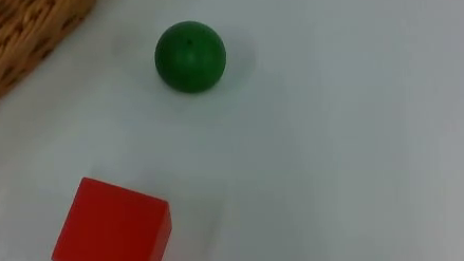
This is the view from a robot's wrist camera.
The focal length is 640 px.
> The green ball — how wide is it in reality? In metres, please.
0.045
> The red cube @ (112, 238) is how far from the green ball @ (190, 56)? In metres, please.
0.125
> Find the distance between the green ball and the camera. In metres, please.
0.389
